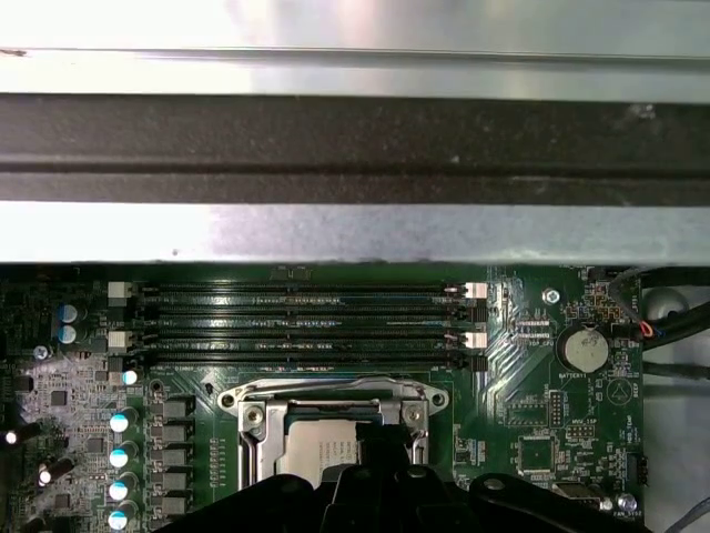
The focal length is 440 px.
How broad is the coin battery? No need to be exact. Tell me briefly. That'd be about 2 centimeters.
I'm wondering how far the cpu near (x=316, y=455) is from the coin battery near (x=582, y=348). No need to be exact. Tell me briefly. Roughly 13 centimeters in a straight line.
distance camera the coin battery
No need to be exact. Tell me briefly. Roughly 19 centimeters.
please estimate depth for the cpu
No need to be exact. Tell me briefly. 19 centimeters.
